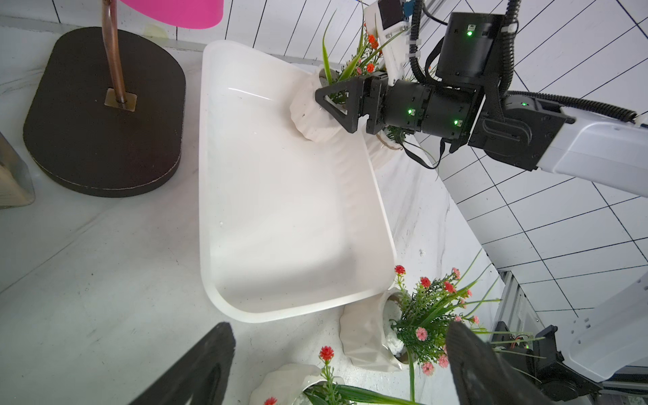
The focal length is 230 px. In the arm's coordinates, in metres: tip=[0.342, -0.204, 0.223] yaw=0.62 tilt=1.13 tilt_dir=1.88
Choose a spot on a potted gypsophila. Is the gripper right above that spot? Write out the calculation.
Potted gypsophila: pixel (311, 117)
Where the gripper would land: (228, 346)
Offset right in the image ≈ 0.040 m
Offset up in the image ≈ 0.294 m
Image right, in the arm's axes = (cos(yaw), sin(yaw)) = (cos(0.62), sin(0.62)) = (0.814, 0.581)
Image up, in the arm's axes = (-sin(yaw), cos(yaw)) = (-0.581, 0.814)
Move = offset right · image right + offset up · image up = 0.040 · (0.814, 0.581) + 0.294 · (-0.581, 0.814) = (-0.138, 0.263) m
Target = tip + move = (0.342, -0.204) + (-0.138, 0.263) = (0.204, 0.059) m
Length of the move = √((-0.138)² + 0.263²) = 0.297 m
Lined up (within 0.02 m)? 0.297 ≥ 0.02, so no
